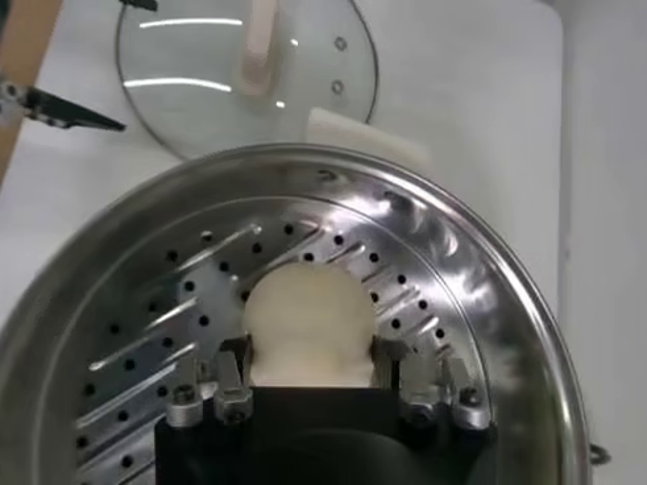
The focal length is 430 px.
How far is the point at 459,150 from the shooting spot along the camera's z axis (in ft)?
1.67

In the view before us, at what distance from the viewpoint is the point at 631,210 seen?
0.46 metres

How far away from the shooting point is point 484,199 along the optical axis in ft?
1.66

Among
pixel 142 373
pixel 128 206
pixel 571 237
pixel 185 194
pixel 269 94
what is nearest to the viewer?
pixel 128 206

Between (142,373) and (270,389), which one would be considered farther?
(142,373)

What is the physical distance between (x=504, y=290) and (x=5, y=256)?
15.80 inches

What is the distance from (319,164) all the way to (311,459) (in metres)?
0.15

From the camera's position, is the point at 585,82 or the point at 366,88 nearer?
the point at 366,88

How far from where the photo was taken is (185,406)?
13.8 centimetres

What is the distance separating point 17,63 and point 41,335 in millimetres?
1233

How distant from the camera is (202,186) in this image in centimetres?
22.2

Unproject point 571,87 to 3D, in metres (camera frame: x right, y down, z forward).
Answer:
(0.313, -0.197, 0.569)

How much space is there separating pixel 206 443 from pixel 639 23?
608 mm

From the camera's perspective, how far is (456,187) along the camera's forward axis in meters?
0.50

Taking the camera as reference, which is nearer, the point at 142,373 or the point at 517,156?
the point at 142,373

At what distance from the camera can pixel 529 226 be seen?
51.5cm

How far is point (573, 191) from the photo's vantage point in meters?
0.53

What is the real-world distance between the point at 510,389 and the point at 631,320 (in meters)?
0.26

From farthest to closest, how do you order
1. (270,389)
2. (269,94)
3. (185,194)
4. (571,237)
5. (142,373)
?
(571,237) > (269,94) > (142,373) > (185,194) > (270,389)

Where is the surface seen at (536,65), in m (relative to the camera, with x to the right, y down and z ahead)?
(0.270, -0.225, 0.566)

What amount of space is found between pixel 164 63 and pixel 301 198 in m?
0.27

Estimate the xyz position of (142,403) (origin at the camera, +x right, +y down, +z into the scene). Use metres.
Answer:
(-0.104, 0.093, 0.241)

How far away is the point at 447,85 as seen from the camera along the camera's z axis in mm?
522
